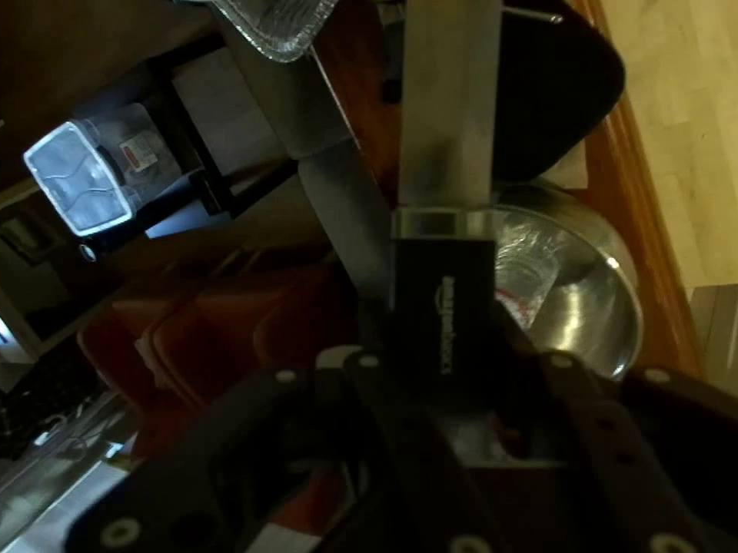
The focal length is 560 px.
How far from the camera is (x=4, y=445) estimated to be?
10.521ft

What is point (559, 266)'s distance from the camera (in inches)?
21.97

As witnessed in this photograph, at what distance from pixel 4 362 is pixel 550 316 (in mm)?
3701

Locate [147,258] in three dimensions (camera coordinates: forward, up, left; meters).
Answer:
(3.155, 0.104, 1.276)

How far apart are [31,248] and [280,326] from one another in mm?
2655

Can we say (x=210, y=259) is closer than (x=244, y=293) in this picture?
No

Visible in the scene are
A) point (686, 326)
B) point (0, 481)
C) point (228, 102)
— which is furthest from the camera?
point (0, 481)

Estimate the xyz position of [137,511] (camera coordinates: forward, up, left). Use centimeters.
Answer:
(8.1, -3.5, 3.4)

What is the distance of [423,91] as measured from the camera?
0.15m

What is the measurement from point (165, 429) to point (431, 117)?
2.76 m

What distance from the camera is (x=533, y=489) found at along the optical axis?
0.09m

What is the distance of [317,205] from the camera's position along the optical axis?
1.56 metres

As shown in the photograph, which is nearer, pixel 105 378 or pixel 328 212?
pixel 328 212

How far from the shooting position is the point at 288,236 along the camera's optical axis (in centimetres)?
240.6

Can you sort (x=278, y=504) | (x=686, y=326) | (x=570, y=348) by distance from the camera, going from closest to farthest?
(x=278, y=504), (x=570, y=348), (x=686, y=326)

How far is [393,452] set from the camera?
0.294ft

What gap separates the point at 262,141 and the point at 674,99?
1.67 meters

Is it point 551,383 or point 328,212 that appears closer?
point 551,383

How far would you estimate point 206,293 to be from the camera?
227.9 cm

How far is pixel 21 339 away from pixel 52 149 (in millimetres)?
1807

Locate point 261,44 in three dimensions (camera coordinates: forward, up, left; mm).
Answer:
(544, 226, 105)

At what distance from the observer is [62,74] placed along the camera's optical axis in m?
2.52

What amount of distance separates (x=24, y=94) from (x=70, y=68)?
1.669ft
